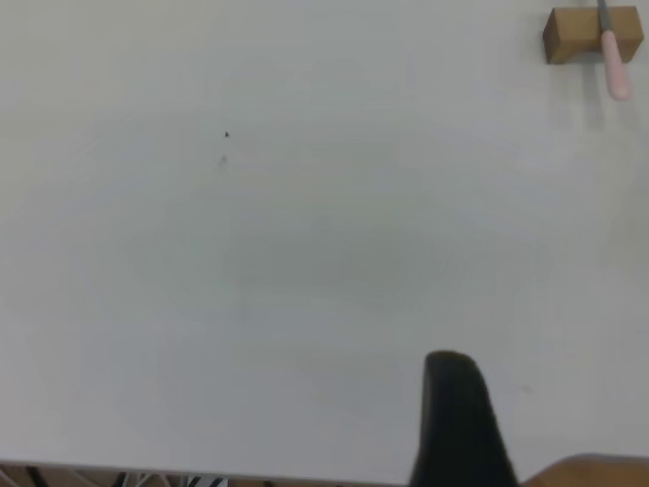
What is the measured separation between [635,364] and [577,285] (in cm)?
5.8

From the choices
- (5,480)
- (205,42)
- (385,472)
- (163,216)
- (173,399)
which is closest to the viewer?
(385,472)

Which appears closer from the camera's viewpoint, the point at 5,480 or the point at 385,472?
the point at 385,472

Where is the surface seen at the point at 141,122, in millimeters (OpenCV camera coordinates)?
(-131, -87, 554)

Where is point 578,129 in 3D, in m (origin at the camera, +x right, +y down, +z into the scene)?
(0.178, -0.080, 0.545)

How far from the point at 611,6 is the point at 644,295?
213 millimetres

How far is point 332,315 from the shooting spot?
489mm

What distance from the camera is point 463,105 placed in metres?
0.56

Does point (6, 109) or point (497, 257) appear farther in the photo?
point (6, 109)

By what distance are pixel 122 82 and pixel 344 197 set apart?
19.0 cm

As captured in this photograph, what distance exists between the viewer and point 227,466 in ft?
1.49

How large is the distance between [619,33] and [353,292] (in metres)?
0.26

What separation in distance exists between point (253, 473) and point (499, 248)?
209mm

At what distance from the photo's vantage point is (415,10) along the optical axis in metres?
0.59

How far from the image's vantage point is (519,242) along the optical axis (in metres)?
0.51

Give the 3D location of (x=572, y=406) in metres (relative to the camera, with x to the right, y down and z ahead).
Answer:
(0.146, 0.096, 0.463)

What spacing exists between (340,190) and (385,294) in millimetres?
81

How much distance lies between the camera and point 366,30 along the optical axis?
58.6cm

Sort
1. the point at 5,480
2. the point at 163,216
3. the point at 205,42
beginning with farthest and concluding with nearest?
the point at 5,480 > the point at 205,42 > the point at 163,216

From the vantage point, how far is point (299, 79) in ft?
1.86

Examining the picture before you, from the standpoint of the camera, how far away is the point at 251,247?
510 millimetres

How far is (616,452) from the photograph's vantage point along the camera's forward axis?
1.484 ft

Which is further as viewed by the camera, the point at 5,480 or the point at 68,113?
the point at 5,480
